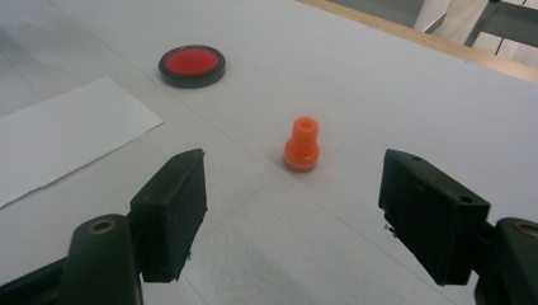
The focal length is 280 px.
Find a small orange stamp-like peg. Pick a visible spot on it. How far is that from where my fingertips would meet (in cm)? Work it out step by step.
Where the fingertips would meet: at (290, 168), depth ≈ 11.2 cm
Small orange stamp-like peg: at (302, 145), depth ≈ 19.5 cm
Forward = object depth − fingertip depth = 19.5 − 11.2 = 8.3 cm
Right of the fingertips ≈ 1.5 cm
Down from the fingertips ≈ -1.1 cm
Straight-line distance = √(forward² + right² + down²) = √(8.3² + 1.5² + (-1.1)²) = 8.5 cm
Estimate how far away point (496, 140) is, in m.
0.246
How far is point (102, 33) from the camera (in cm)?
35.5
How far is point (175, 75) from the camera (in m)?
0.271
